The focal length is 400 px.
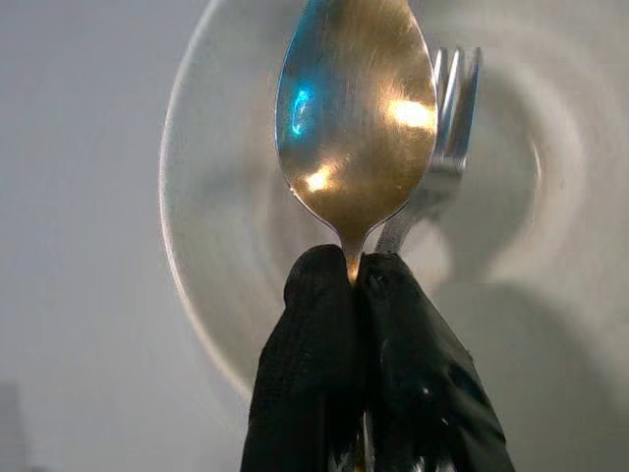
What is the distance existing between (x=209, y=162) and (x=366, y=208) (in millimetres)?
65

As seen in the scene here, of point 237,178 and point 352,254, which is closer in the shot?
point 352,254

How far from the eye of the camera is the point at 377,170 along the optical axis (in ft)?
0.34

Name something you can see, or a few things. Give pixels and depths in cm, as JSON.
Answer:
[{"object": "gold spoon", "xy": [357, 112], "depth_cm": 10.1}]

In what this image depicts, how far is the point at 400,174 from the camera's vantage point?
10.3cm

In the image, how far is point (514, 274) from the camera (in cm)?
12.8

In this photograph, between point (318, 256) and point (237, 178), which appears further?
point (237, 178)

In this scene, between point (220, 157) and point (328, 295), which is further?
point (220, 157)

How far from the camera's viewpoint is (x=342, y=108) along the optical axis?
0.10m

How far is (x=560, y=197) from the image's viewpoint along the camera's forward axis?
0.13 meters

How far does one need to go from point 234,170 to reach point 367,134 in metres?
0.06

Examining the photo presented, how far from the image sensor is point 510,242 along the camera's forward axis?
0.427 feet

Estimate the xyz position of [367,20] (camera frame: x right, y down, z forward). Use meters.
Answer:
(0.012, -0.054, 0.099)

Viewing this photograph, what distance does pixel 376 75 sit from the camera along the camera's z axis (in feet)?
0.33

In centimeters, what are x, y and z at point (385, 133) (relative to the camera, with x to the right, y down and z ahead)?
(1.7, -2.6, 10.2)

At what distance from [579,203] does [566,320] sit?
0.04m

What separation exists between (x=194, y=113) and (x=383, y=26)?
2.79 inches

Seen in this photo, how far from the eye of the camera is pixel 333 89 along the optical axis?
10.1cm
